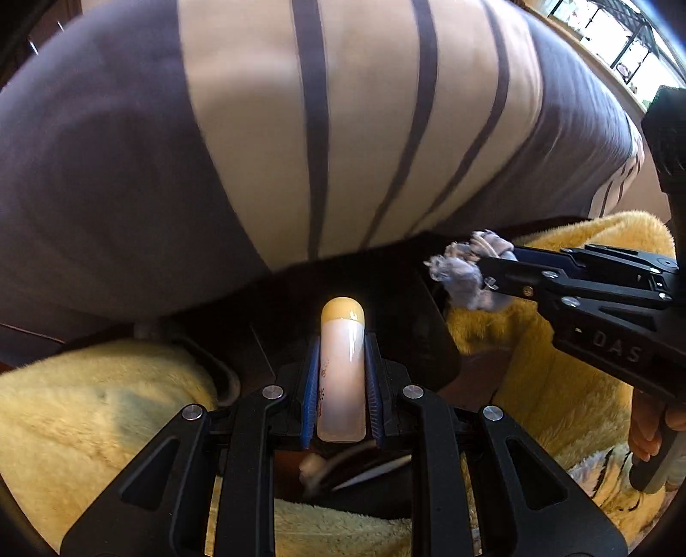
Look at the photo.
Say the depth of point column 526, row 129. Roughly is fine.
That's 13 cm.

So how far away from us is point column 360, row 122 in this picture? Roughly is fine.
Close to 10 cm.

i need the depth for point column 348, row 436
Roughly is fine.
That's 9 cm.

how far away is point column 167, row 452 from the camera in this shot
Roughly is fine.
That's 5 cm.

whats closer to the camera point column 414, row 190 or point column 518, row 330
It's point column 414, row 190.

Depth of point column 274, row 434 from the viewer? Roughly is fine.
Roughly 6 cm from the viewpoint.

